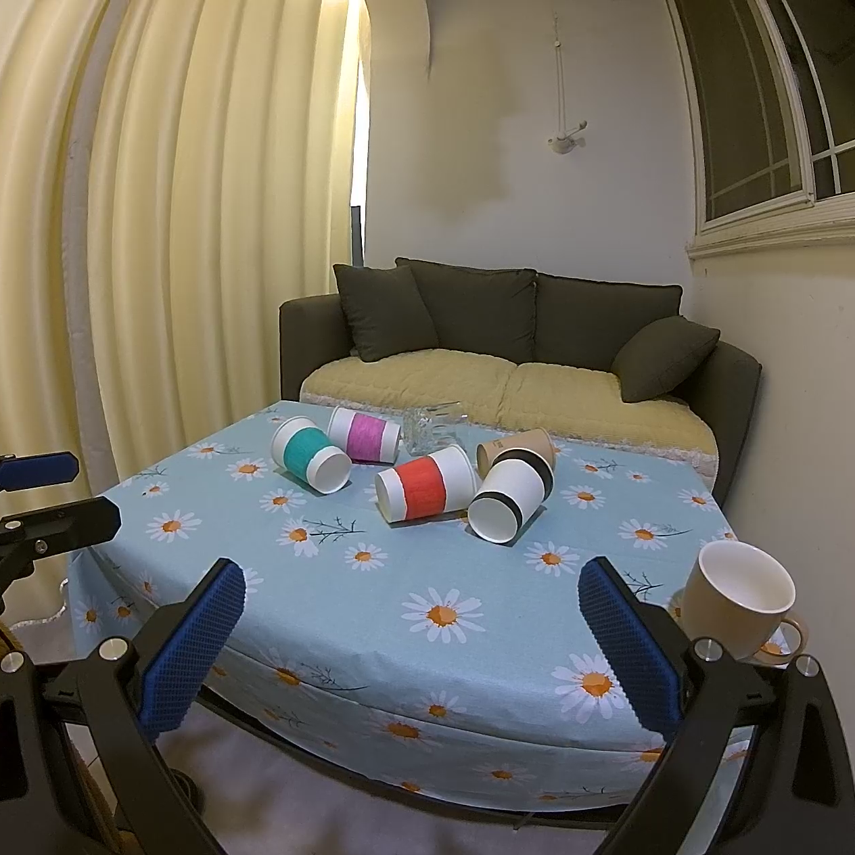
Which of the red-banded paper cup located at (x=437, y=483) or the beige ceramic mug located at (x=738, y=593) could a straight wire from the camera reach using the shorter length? The beige ceramic mug
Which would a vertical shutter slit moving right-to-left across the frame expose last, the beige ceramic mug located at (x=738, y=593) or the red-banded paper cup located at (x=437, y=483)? The red-banded paper cup
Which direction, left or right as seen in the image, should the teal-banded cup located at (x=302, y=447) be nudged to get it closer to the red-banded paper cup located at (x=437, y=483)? Right
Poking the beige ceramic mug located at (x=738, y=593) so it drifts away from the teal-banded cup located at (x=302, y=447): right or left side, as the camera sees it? Left
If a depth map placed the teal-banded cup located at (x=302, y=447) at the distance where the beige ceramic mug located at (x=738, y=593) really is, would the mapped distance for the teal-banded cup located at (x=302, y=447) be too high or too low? Too low
